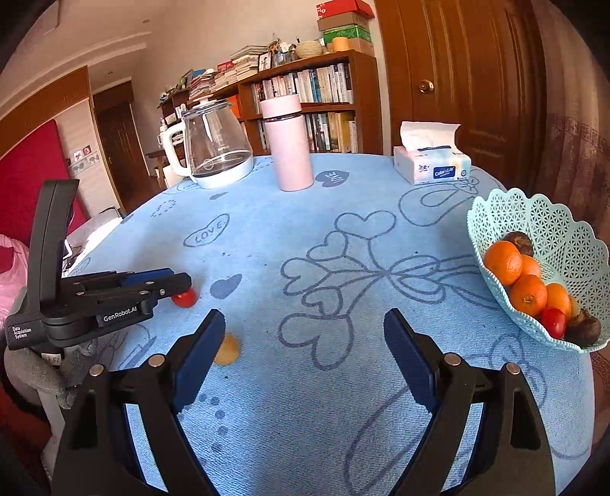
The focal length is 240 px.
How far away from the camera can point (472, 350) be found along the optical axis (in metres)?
0.132

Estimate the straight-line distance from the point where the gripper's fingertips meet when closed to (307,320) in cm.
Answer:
6.3

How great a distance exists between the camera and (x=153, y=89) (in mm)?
2456

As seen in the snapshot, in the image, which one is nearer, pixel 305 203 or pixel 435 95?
pixel 305 203

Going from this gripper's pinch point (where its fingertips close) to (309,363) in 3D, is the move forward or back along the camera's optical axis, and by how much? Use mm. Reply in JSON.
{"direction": "forward", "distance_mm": 27}

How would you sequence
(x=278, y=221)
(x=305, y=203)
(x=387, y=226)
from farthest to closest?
(x=305, y=203)
(x=278, y=221)
(x=387, y=226)

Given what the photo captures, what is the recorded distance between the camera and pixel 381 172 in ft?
1.338

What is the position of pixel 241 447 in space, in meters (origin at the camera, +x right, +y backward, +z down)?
(-0.039, -0.107, 0.127)

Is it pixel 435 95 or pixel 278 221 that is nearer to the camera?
pixel 278 221

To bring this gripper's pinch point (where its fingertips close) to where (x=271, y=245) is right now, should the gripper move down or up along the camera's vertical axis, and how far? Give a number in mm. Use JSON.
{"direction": "up", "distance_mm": 43}

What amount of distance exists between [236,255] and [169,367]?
0.697 ft

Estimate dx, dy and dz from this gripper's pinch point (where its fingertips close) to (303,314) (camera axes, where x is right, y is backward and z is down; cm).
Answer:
(0.0, -6.5, 1.8)

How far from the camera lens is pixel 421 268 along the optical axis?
209mm

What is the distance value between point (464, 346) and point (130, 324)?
9.53 inches

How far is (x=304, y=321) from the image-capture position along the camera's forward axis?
0.188 meters

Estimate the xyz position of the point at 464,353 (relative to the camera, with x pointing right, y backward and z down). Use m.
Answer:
(0.122, -0.133, 0.078)

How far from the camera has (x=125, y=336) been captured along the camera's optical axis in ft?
0.609

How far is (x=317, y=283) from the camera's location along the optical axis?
8.64 inches

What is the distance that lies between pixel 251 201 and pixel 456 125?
40.3 cm

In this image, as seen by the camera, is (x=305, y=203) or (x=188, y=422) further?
(x=305, y=203)

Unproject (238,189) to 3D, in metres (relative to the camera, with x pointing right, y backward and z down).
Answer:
(-0.124, -0.432, -0.117)

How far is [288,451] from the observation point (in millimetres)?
104

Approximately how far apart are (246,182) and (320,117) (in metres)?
0.876

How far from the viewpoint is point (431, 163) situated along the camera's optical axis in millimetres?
326

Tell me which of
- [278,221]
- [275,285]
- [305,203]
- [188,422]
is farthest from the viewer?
[305,203]

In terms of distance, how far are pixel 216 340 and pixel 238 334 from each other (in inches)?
3.54

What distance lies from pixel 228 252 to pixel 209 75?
1.846 meters
